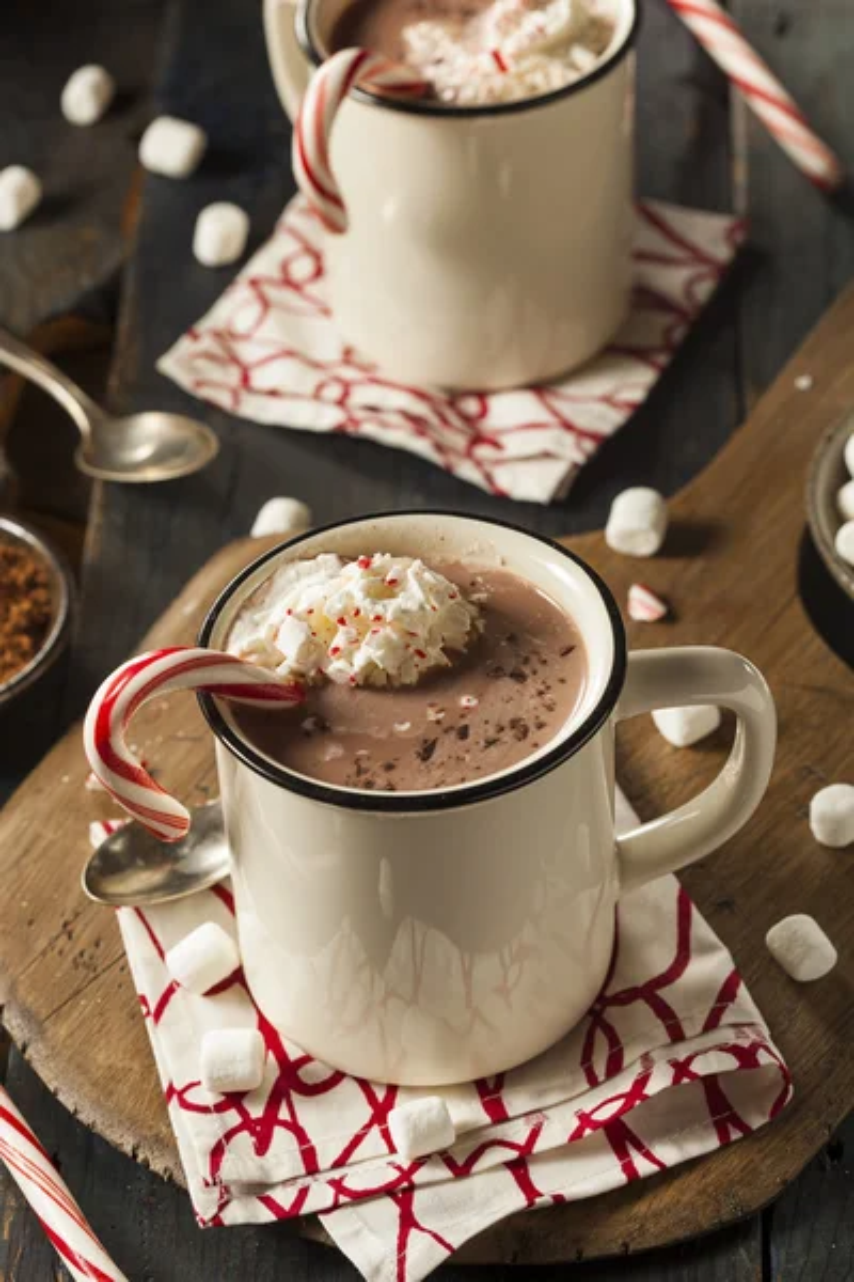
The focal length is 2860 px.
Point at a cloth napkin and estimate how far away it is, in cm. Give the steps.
Pixel: (432, 424)
Endpoints: (163, 372), (679, 342)
Size in pixels = sqrt((679 - 163)**2 + (372 - 342)**2) = 517 px
Real size ~ 14.3 cm
Depth = focal length * real size / size in pixels = 2860 * 14.3 / 517 = 79.1 cm
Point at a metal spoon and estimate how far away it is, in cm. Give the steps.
Pixel: (159, 864)
Endpoints: (84, 885), (225, 842)
Size in pixels = sqrt((225 - 84)**2 + (885 - 842)**2) = 147 px
Real size ~ 3.2 cm
Depth = focal length * real size / size in pixels = 2860 * 3.2 / 147 = 62.3 cm
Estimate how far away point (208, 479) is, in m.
0.766
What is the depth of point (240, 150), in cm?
87.6
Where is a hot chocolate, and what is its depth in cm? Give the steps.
Pixel: (443, 699)
Endpoints: (267, 755), (579, 648)
Size in pixels = sqrt((579 - 267)**2 + (755 - 648)**2) = 330 px
Real size ~ 6.4 cm
Depth = focal length * real size / size in pixels = 2860 * 6.4 / 330 = 55.5 cm
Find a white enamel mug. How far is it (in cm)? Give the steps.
Pixel: (475, 855)
Endpoints: (287, 1035), (654, 650)
Size in pixels = sqrt((654 - 287)**2 + (1035 - 650)**2) = 532 px
Real size ~ 10.4 cm
Depth = focal length * real size / size in pixels = 2860 * 10.4 / 532 = 55.9 cm
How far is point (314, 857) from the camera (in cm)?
54.7
